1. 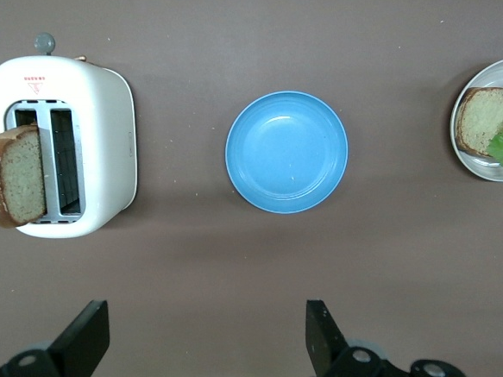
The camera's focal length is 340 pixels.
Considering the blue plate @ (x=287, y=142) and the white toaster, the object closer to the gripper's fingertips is the white toaster.
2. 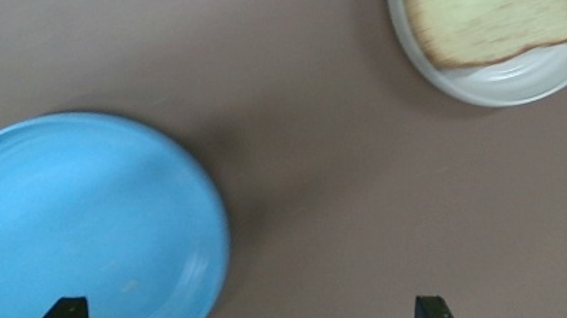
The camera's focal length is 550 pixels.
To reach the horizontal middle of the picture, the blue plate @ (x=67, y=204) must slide right.
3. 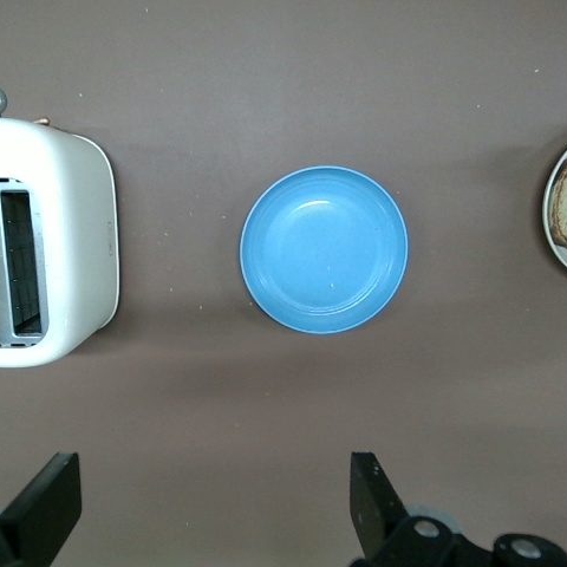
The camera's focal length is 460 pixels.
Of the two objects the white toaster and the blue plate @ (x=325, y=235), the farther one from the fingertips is the blue plate.
